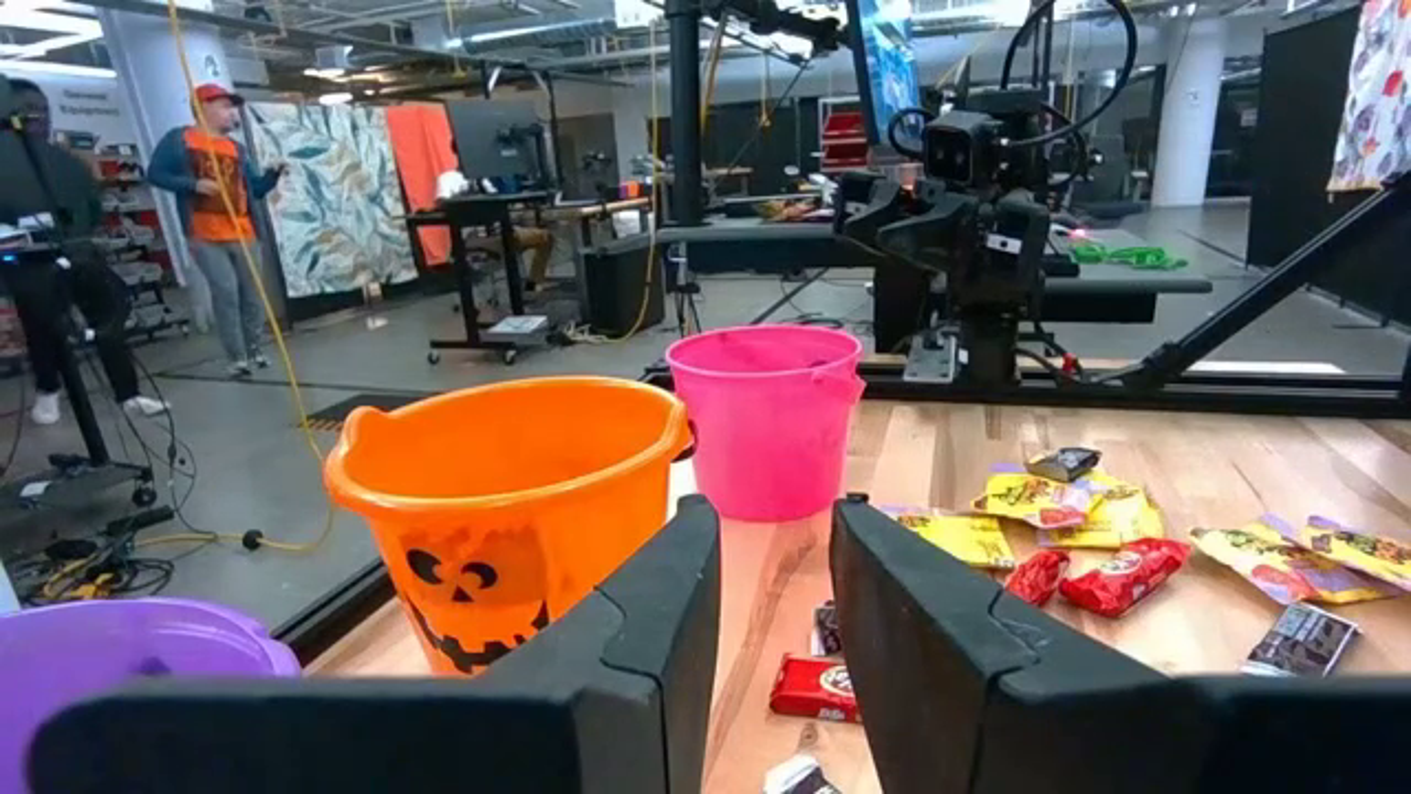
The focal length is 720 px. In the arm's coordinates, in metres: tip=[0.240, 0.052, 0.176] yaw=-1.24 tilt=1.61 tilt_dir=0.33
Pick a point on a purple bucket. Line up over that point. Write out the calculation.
Purple bucket: at (76, 647)
Where the gripper would land: below the picture
Offset right in the picture ≈ -0.203 m
Offset up in the picture ≈ 0.079 m
Picture right, in the arm's axes = (cos(yaw), sin(yaw)) = (cos(-1.24), sin(-1.24)) = (0.325, -0.946)
Picture up, in the arm's axes = (-sin(yaw), cos(yaw)) = (0.946, 0.325)
Move = offset right · picture right + offset up · picture up = -0.203 · (0.325, -0.946) + 0.079 · (0.946, 0.325) = (0.009, 0.218) m
Target = tip + move = (0.240, 0.052) + (0.009, 0.218) = (0.249, 0.270) m
Distance to move = √(0.009² + 0.218²) = 0.218 m
Lined up before moving (within 0.02 m)? 0.218 ≥ 0.02, so no
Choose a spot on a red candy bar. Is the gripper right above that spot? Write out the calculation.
Red candy bar: at (1114, 585)
Where the gripper would land: below the picture
Offset right in the picture ≈ 0.200 m
Offset up in the picture ≈ 0.242 m
Picture right, in the arm's axes = (cos(yaw), sin(yaw)) = (cos(-1.24), sin(-1.24)) = (0.325, -0.946)
Picture up, in the arm's axes = (-sin(yaw), cos(yaw)) = (0.946, 0.325)
Move = offset right · picture right + offset up · picture up = 0.200 · (0.325, -0.946) + 0.242 · (0.946, 0.325) = (0.294, -0.111) m
Target = tip + move = (0.240, 0.052) + (0.294, -0.111) = (0.534, -0.059) m
Distance to move = √(0.294² + (-0.111)²) = 0.314 m
Lined up (within 0.02 m)? 0.314 ≥ 0.02, so no
